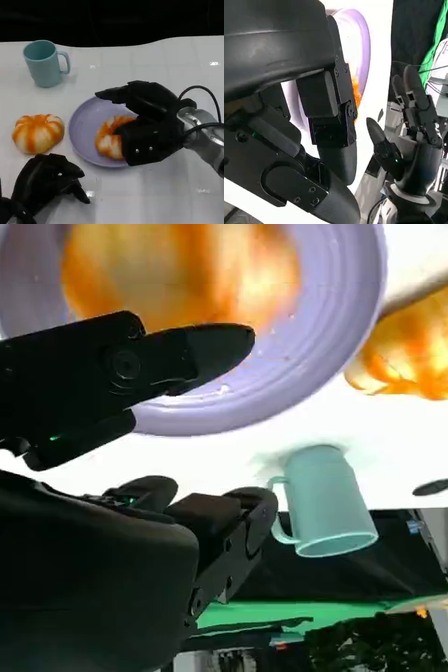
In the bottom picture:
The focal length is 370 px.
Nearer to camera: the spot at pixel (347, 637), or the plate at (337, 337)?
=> the plate at (337, 337)
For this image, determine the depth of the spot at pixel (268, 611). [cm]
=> 81.7 cm
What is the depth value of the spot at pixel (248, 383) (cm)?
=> 26.3 cm
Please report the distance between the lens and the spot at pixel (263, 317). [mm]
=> 217 mm
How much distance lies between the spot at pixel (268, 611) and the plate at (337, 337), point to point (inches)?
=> 28.9 in
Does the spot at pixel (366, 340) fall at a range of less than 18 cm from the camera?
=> no
